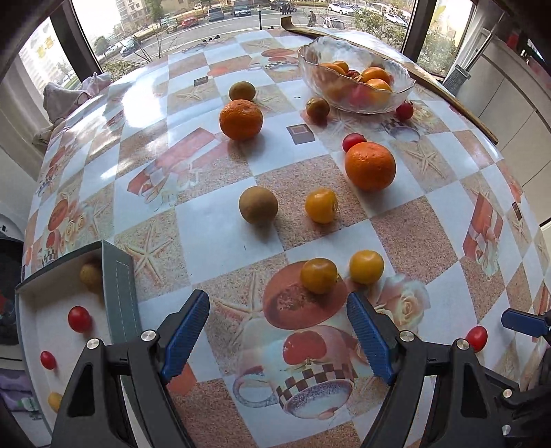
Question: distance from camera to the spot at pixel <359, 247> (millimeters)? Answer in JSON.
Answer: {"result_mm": 136}

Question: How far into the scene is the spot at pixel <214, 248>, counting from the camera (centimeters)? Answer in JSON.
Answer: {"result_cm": 13.8}

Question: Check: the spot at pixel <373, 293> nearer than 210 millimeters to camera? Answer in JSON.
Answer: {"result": true}

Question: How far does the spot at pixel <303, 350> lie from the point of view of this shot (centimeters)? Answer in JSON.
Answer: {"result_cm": 11.5}

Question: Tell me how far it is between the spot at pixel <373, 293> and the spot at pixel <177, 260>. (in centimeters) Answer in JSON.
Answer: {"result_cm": 13.4}

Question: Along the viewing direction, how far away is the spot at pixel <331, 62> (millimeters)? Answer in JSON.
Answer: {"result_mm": 199}

